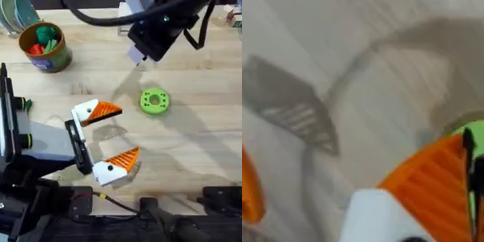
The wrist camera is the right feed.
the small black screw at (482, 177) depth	17.0 cm.
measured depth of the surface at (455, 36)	37.7 cm.
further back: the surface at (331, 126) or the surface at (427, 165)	The surface at (331, 126).
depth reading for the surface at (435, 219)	15.6 cm.
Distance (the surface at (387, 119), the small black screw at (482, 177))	23.1 cm.
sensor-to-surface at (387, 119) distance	39.9 cm.
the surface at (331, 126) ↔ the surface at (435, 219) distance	25.8 cm.
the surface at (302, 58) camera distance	39.9 cm.
